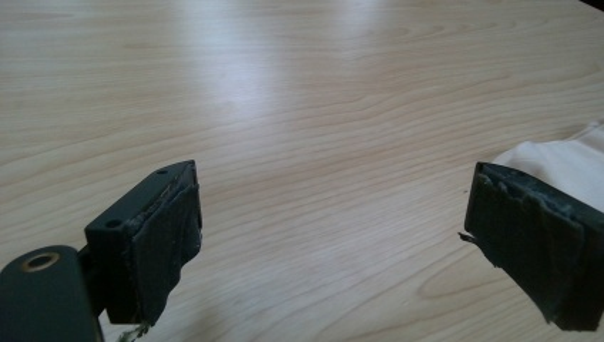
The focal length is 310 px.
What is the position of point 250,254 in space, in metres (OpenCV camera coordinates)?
(-0.023, 0.036, 0.134)

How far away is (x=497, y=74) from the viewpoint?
10.95 inches

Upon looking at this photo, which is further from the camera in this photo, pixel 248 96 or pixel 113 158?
pixel 248 96

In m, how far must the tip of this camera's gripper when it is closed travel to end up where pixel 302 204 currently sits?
0.043

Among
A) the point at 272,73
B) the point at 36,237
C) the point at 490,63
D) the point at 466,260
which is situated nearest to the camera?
the point at 36,237

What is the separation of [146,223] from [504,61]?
347 mm

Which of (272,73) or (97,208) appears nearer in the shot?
(97,208)

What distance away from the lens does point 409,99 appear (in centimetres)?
23.1

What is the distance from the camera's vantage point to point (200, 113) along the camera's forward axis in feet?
0.614

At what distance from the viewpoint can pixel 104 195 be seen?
0.142 meters

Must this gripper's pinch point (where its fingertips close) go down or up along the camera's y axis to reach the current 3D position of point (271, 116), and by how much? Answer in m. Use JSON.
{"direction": "up", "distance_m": 0.042}

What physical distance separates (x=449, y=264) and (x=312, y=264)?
0.215 ft

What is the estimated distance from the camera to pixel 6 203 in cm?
13.3

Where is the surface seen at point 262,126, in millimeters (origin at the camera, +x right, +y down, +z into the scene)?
(-24, -27, 188)

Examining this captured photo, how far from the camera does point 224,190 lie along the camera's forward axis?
0.153 meters

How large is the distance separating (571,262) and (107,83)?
0.232 m

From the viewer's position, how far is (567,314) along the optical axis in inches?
2.55

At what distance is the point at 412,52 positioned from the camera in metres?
0.283

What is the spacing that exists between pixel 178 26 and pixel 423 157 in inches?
8.53

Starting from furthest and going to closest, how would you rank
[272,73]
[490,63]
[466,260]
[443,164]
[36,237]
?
[490,63] > [272,73] > [443,164] > [466,260] > [36,237]

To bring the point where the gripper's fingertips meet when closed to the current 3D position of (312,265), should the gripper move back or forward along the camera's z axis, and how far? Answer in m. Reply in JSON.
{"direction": "forward", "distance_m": 0.021}

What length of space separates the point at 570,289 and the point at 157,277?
0.294 feet

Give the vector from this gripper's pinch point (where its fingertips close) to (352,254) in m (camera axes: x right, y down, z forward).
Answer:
(0.013, 0.030, 0.027)

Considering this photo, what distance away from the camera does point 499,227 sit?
0.082 meters

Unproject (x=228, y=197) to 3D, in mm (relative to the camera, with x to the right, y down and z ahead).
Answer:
(-36, 13, 151)

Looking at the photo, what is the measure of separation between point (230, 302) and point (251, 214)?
4.1cm

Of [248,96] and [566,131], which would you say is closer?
[248,96]
